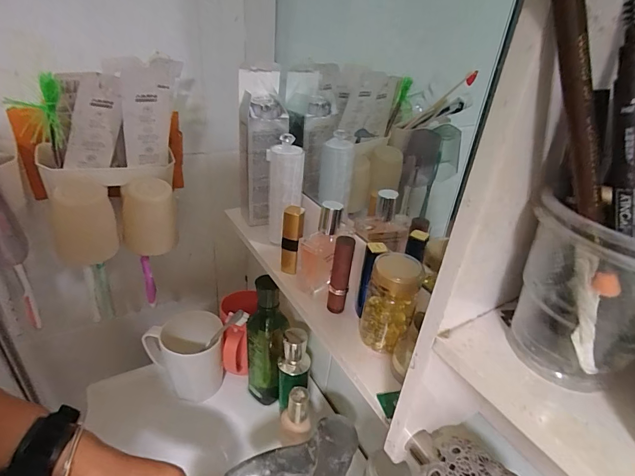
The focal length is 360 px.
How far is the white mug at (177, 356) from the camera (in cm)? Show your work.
Opposite edges: (194, 310), (194, 402)
Real size ≈ 14.3 cm
Size in the image = 402 − 310 = 92 px
Distance from the camera = focal length × real size ÷ size in the image = 360 × 14.3 ÷ 92 = 56.0 cm
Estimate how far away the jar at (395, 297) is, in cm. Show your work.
Opposite edges: (404, 253), (376, 351)
Real size ≈ 9.2 cm
Size in the image = √((404 − 376)² + (351 − 253)²) = 102 px
Distance from the camera = focal length × real size ÷ size in the image = 360 × 9.2 ÷ 102 = 32.5 cm
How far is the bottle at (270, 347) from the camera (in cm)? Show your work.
Opposite edges: (274, 282), (257, 400)
Real size ≈ 17.5 cm
Size in the image = √((274 − 257)² + (400 − 282)²) = 119 px
Distance from the camera = focal length × real size ÷ size in the image = 360 × 17.5 ÷ 119 = 52.9 cm
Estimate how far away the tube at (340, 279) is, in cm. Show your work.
Opposite edges: (346, 235), (334, 313)
Real size ≈ 7.8 cm
Size in the image = √((346 − 334)² + (313 − 235)²) = 79 px
Distance from the camera = focal length × real size ÷ size in the image = 360 × 7.8 ÷ 79 = 35.5 cm
